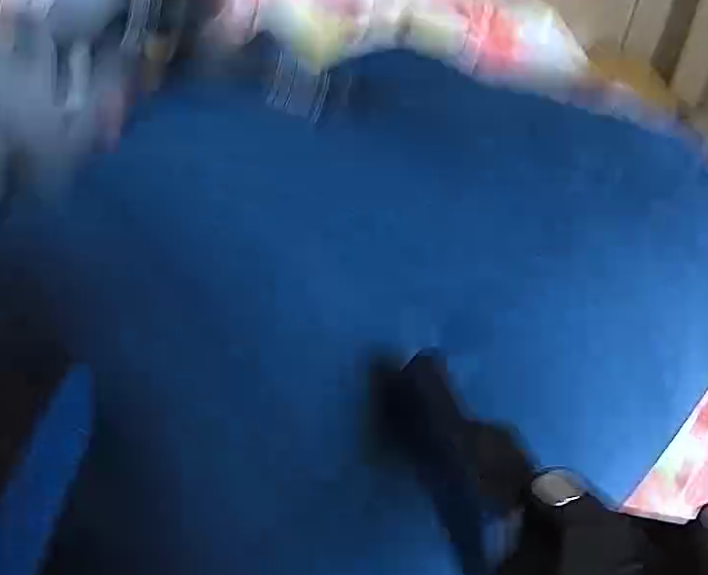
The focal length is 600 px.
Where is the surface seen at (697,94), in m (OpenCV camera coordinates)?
(0.713, -0.357, 1.030)

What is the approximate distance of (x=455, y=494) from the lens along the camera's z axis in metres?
0.094

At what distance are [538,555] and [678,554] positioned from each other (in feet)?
0.077

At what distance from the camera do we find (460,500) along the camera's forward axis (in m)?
0.091

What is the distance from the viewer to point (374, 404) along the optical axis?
0.428ft

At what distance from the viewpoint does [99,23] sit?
16.9 cm

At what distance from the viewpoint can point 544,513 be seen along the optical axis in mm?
80

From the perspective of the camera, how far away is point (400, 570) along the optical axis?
109mm

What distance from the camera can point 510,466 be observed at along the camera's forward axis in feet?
0.301

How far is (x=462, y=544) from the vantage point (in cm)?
8.9

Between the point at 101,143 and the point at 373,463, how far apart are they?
0.141 m

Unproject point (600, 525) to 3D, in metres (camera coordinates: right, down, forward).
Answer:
(0.036, 0.034, 0.076)

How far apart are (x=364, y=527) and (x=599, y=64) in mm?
1096

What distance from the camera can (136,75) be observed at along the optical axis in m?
0.197

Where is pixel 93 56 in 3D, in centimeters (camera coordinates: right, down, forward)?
(-8.6, -7.7, 17.6)

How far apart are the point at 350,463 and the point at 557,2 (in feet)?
3.614
